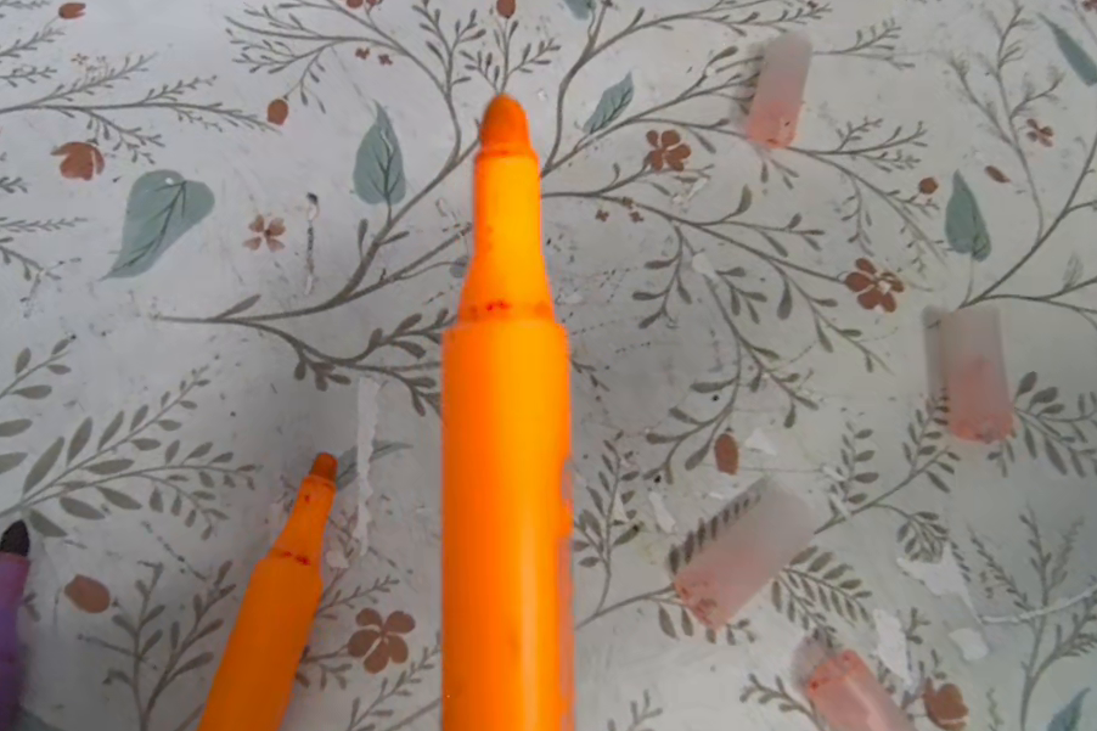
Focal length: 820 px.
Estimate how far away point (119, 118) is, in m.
0.217
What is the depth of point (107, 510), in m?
0.181
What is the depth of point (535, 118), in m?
0.249
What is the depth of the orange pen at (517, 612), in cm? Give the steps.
True size ~ 1.3 cm
Opposite edges: (443, 613), (567, 612)
Size in the image = sqrt((567 - 443)**2 + (613 - 612)**2) = 124 px
Distance = focal length * true size / size in the image = 820 * 1.3 / 124 = 8.6 cm
